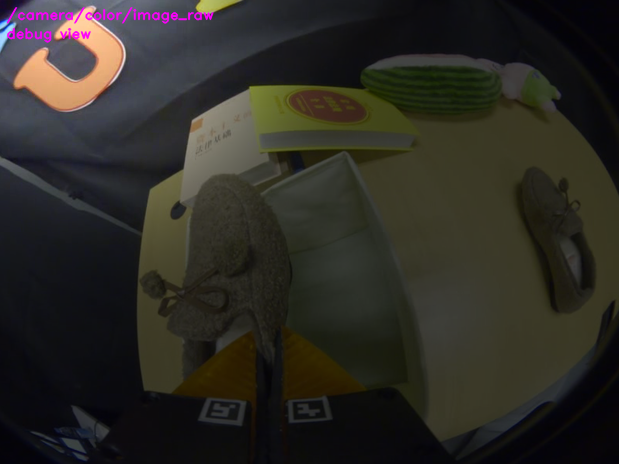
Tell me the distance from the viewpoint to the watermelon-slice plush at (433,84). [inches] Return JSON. {"answer_in": 12.3}
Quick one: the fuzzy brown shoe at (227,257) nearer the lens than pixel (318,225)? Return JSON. {"answer": true}
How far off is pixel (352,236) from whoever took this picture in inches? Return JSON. {"answer_in": 13.9}
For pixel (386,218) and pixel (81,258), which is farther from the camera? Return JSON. {"answer": "pixel (81,258)"}
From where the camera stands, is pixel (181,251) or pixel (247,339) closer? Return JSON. {"answer": "pixel (247,339)"}
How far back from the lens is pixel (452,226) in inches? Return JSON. {"answer_in": 12.5}
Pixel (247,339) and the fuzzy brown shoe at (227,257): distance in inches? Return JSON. {"answer_in": 2.1}
